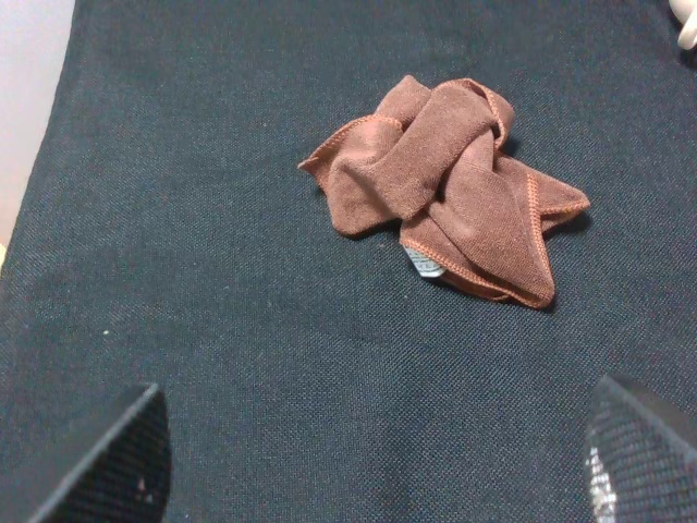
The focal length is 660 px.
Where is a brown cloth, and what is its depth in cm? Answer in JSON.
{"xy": [422, 162], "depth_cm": 37.6}
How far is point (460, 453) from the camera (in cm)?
34.8
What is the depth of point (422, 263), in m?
0.389
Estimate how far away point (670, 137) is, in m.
0.459
